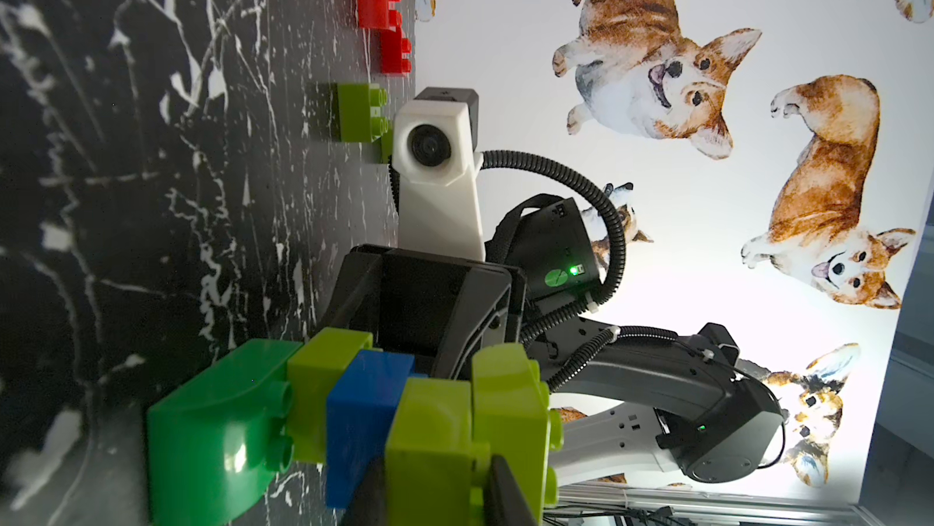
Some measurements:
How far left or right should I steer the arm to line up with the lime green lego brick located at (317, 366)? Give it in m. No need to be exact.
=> 0.04 m to the left.
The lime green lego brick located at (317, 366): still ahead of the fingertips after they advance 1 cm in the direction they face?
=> Yes.
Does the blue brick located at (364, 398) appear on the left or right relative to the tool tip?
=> Left.
